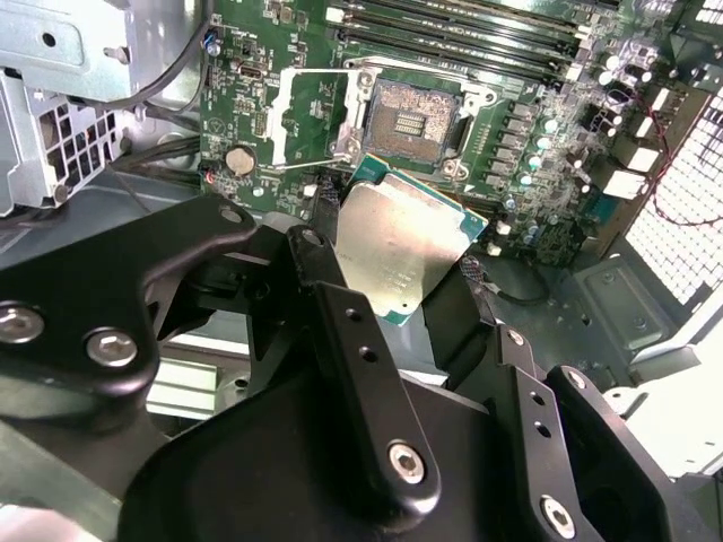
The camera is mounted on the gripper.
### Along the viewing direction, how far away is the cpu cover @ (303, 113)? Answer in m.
0.307 m

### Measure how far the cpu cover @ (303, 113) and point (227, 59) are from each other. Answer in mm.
58 mm

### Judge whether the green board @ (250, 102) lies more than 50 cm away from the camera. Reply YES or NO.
NO

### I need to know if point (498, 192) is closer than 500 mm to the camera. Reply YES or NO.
YES

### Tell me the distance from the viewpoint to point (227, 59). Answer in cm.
28.7 cm

